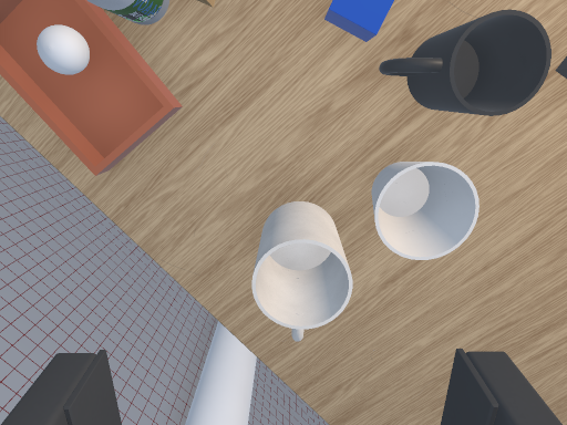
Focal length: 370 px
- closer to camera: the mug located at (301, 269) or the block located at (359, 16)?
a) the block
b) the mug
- a)
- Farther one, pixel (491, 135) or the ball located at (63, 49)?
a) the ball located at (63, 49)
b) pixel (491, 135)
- b)
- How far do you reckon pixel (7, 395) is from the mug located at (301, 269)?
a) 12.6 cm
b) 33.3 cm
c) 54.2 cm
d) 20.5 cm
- b)
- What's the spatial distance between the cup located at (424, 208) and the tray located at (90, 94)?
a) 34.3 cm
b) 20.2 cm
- a)
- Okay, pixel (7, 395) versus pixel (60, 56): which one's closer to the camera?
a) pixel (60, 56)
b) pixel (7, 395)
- a)
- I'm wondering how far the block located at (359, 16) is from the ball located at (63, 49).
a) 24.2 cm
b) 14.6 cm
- a)
